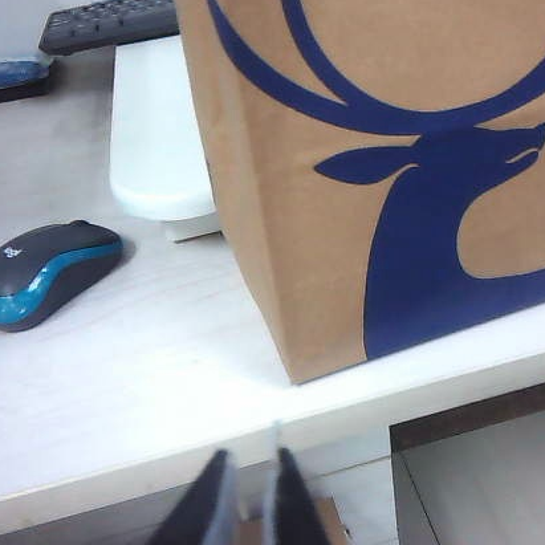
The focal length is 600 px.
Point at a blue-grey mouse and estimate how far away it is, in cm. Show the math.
Position in the image: (52, 263)
Endpoints: (19, 236), (65, 301)
Size in the image = sqrt((65 - 19)**2 + (301 - 236)**2) = 80 px
Physical size ~ 4.8 cm
Distance from the camera = focal length * physical size / size in the image = 600 * 4.8 / 80 = 36.0 cm
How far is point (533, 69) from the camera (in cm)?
24.2
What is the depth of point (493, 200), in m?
0.269
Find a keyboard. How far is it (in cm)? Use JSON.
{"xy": [137, 17], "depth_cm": 62.0}
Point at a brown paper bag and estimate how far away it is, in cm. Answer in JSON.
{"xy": [440, 93], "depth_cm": 23.3}
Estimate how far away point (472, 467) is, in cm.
93.1
